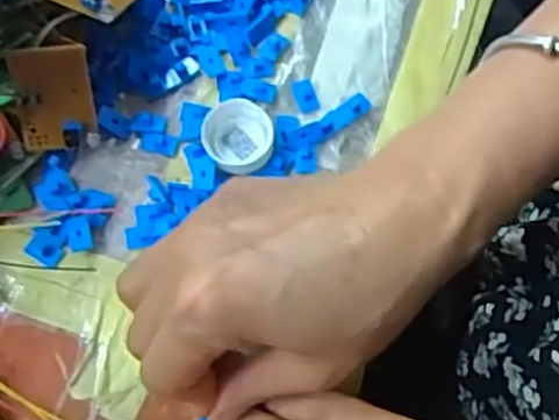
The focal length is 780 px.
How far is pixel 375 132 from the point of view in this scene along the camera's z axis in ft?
1.175

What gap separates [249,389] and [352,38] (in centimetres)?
17.8

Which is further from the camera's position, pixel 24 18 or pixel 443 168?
pixel 24 18

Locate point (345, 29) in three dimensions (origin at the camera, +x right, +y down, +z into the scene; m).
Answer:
(0.032, -0.086, 0.377)

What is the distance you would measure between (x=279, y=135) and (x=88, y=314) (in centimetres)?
11.4

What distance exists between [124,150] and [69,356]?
9.5cm

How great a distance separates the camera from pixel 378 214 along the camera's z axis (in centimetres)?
25.0

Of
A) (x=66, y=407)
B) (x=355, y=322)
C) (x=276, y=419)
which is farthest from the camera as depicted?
(x=66, y=407)

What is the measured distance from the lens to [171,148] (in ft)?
1.175

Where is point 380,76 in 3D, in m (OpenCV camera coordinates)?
(0.047, -0.062, 0.366)

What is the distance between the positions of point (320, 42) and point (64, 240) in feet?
0.487

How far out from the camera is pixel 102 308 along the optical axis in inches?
13.22

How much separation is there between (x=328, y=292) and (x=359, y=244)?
0.060 feet

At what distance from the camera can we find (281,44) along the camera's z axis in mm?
372

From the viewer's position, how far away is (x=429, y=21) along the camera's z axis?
376 millimetres

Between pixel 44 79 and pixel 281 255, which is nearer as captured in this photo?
pixel 281 255

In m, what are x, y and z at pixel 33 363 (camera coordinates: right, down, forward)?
(-0.103, 0.064, 0.331)

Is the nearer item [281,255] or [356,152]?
[281,255]

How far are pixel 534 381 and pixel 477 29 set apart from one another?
0.173 m

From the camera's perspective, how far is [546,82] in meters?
0.262

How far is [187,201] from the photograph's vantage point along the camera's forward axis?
0.340m

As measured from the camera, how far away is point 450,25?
14.85 inches

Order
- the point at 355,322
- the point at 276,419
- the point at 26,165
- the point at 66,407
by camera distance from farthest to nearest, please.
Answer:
the point at 26,165, the point at 66,407, the point at 276,419, the point at 355,322
